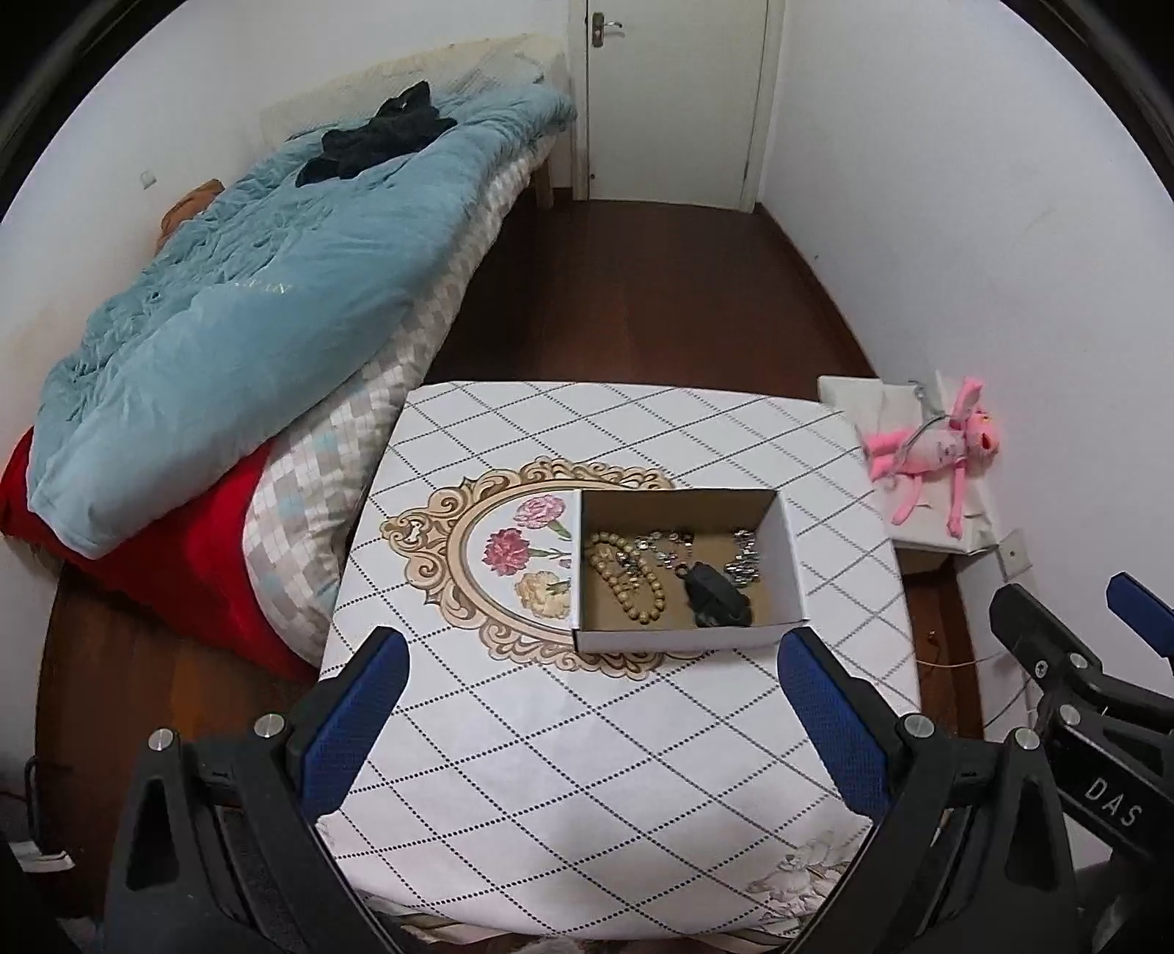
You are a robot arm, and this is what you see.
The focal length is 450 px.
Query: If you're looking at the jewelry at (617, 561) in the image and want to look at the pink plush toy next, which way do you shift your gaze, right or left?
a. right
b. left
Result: a. right
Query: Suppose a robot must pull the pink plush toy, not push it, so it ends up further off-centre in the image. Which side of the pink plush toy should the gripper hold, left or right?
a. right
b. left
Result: a. right
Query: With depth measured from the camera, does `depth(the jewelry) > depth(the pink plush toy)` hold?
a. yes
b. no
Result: b. no
